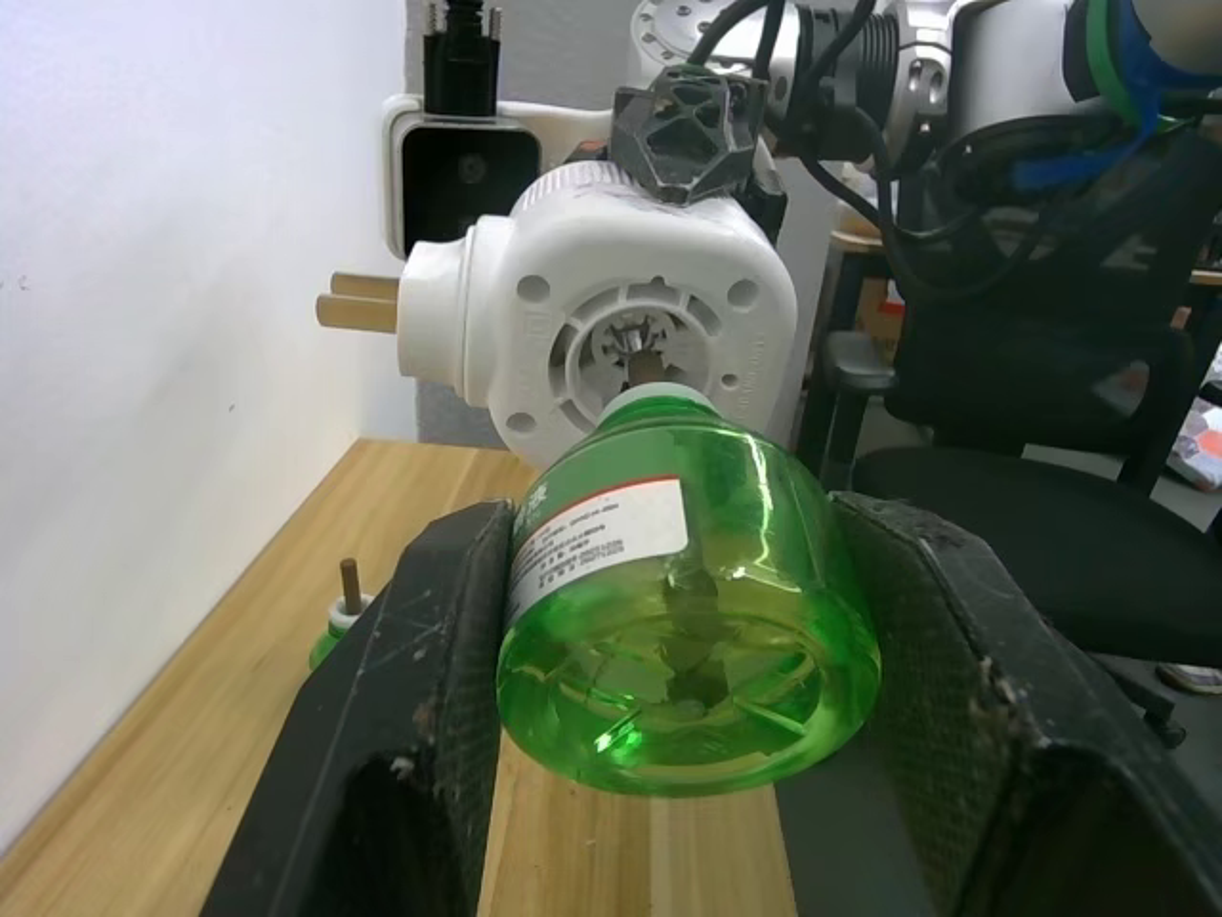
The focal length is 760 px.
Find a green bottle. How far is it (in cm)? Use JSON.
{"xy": [690, 650], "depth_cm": 7.7}
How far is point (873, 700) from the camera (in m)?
0.08
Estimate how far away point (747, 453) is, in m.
0.09
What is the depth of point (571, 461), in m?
0.09
